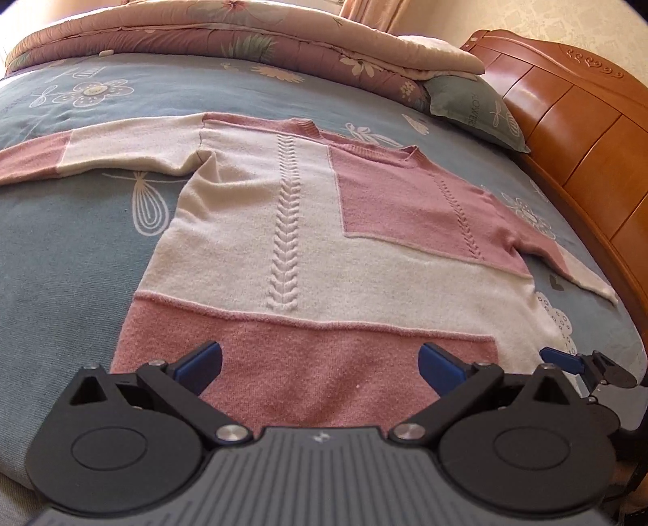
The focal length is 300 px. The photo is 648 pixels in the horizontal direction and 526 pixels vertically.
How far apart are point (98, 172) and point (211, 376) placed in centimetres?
25.4

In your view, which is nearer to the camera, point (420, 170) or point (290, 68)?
point (420, 170)

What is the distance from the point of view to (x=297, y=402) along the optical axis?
0.549ft

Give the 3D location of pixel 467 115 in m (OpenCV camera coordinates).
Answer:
(0.480, -0.517, 0.807)

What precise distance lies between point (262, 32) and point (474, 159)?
2.432 ft

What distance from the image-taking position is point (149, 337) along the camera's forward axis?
0.158m

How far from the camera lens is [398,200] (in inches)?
13.79

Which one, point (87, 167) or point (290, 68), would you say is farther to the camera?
point (290, 68)

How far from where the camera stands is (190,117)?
337 millimetres

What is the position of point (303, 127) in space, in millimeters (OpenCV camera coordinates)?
(-26, -221, 419)

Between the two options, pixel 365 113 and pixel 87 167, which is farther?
pixel 365 113

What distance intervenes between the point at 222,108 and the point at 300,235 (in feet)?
1.027

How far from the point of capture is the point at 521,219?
489mm

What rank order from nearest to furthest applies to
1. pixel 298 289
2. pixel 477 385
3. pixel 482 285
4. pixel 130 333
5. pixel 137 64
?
1. pixel 477 385
2. pixel 130 333
3. pixel 298 289
4. pixel 482 285
5. pixel 137 64

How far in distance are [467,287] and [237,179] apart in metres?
0.259

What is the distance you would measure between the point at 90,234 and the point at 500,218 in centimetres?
53.8

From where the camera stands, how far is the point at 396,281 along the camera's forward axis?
9.98 inches

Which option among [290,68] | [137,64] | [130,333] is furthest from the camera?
[290,68]

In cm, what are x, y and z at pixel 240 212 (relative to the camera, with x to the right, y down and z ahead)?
(-7.1, -5.4, 25.6)

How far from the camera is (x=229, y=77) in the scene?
547 mm

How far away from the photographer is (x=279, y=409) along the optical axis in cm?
16.0

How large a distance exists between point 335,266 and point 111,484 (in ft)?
0.732

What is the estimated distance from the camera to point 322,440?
2.22 inches
